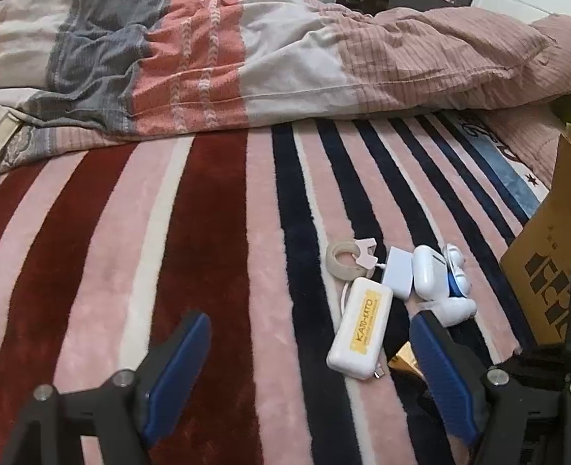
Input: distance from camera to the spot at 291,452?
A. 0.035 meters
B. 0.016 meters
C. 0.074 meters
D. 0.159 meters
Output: D.
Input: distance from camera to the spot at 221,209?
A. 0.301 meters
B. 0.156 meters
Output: A.
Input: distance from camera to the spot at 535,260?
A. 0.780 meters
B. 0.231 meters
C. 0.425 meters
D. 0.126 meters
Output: B.
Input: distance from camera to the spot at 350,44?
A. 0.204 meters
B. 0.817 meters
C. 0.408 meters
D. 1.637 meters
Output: C.
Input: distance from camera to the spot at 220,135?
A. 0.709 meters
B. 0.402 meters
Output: B.
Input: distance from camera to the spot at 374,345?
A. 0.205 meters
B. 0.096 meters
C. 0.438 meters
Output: A.
